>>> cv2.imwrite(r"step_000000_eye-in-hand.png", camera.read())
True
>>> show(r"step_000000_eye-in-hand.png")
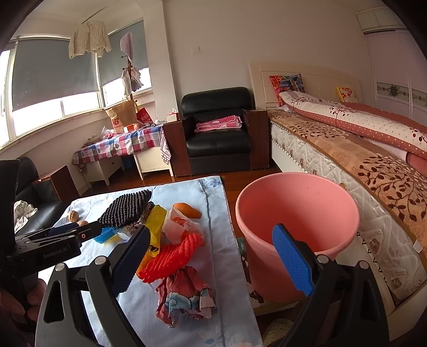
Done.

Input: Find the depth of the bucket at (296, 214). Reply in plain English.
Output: It's 0.36 meters away.
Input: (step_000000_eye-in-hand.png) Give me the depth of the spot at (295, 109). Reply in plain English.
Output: Somewhere near 1.22 meters.
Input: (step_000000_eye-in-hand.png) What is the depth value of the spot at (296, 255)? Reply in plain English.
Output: I'd say 0.07 meters.
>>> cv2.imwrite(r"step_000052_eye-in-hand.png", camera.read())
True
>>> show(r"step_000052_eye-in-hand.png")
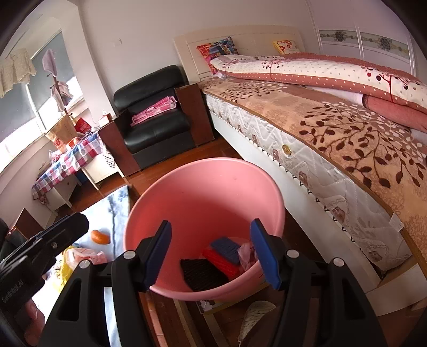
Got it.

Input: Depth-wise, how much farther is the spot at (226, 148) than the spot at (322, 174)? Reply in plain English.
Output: The gap is 0.96 meters.
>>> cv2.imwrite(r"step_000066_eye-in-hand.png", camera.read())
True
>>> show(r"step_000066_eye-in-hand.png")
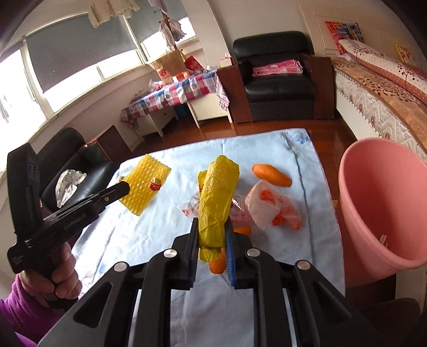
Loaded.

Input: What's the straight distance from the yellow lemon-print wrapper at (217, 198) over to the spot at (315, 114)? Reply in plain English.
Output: Roughly 1.39 meters in a straight line.
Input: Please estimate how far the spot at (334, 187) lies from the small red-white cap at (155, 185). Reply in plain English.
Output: approx 0.88 meters
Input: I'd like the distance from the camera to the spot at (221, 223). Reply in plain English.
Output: 0.11 meters.
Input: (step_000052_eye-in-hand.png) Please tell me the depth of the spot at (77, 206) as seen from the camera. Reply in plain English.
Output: It's roughly 1.37 meters from the lens.
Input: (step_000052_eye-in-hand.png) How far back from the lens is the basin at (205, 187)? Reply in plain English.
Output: I'd say 0.31 meters.
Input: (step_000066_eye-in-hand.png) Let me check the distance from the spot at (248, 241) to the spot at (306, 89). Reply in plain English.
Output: About 1.32 meters, straight-line.
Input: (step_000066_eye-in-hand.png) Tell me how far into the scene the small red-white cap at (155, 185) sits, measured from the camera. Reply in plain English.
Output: About 0.20 meters from the camera.
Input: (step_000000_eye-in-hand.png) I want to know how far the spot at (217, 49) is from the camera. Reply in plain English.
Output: Its depth is about 1.55 meters.
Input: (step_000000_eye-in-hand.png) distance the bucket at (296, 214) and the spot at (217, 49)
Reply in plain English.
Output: My estimate is 2.10 meters.
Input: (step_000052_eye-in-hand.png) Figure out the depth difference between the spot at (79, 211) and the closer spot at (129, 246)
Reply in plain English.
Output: The spot at (79, 211) is 1.09 meters farther back.
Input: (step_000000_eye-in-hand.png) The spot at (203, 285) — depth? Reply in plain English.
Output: I'd say 0.16 meters.
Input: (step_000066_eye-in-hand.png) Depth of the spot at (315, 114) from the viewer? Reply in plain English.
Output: It's about 1.07 meters away.
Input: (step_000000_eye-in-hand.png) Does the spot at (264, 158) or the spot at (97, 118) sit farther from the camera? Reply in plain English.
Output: It's the spot at (97, 118).
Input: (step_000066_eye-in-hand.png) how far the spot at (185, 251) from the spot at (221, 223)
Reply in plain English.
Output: My estimate is 0.04 meters.
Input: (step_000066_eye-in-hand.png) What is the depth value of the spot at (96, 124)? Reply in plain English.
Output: Maybe 1.42 meters.
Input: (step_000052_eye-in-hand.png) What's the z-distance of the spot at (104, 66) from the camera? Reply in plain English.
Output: The spot at (104, 66) sits about 1.26 meters away.
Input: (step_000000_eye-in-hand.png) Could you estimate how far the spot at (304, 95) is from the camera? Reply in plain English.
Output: About 1.30 meters from the camera.
